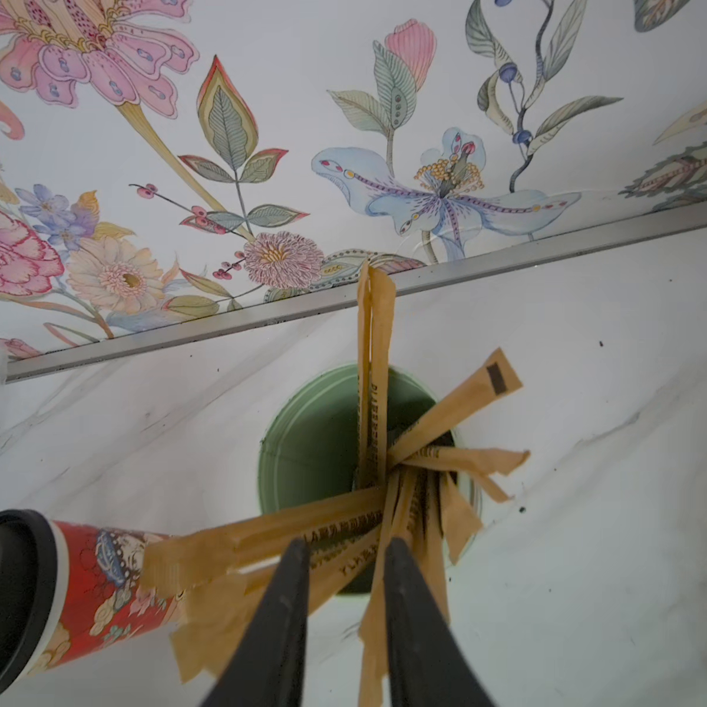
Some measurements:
Question: What is the current distance between the fingertips and the brown paper straw seen at (492, 381)? I need it in centimetres. Digits only.
Answer: 7.8

Question: Check: the mint-green cup lies to the left of the end effector? Reply YES or NO.
Answer: YES

Question: Can you tell how far the mint-green cup is from the camera? I need it in centimetres. Digits only.
Answer: 22.3

